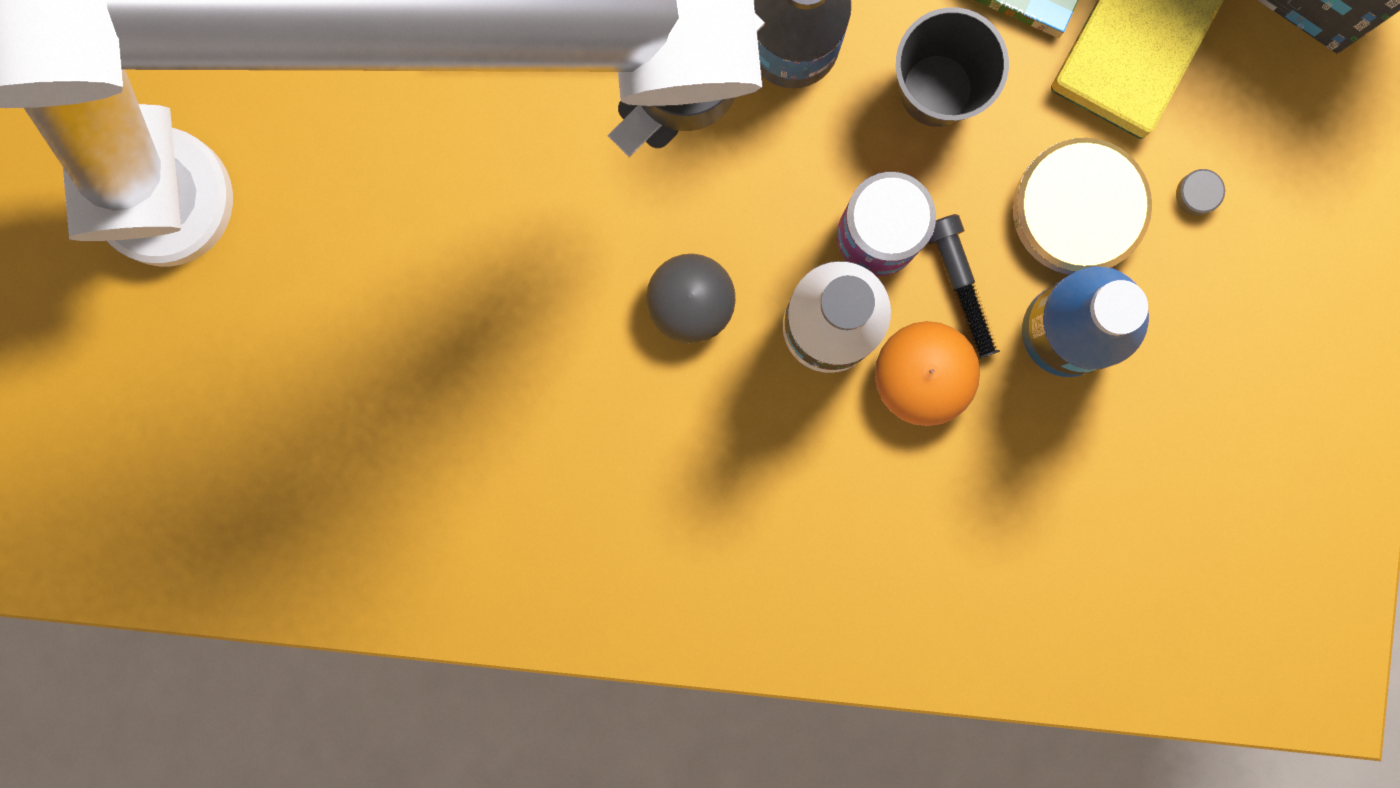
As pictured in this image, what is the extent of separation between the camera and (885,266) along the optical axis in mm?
1774

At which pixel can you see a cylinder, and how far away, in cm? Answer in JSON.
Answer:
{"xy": [1200, 192], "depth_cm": 183.9}

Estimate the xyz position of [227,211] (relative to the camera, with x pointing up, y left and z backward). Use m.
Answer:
(0.116, 0.299, -1.843)

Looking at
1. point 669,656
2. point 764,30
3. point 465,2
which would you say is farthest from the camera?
point 669,656

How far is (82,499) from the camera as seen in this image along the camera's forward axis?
1.855 meters

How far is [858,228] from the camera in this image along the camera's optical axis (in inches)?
68.00

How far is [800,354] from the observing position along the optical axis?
5.886 ft

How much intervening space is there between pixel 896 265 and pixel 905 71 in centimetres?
13.8

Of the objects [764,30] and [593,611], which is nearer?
[764,30]

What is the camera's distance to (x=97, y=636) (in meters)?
2.617

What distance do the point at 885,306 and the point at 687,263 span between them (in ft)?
0.517

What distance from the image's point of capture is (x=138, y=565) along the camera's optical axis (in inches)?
72.99

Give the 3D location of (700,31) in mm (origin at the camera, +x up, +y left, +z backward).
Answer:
(165, 0, -1322)

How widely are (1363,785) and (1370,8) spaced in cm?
107.5

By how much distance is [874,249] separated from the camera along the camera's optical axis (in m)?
1.727

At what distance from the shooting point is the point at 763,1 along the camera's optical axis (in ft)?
5.603

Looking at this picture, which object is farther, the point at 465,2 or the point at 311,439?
the point at 311,439

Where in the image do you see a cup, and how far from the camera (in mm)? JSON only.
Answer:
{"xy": [950, 66], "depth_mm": 1861}

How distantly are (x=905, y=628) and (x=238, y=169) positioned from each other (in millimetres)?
517
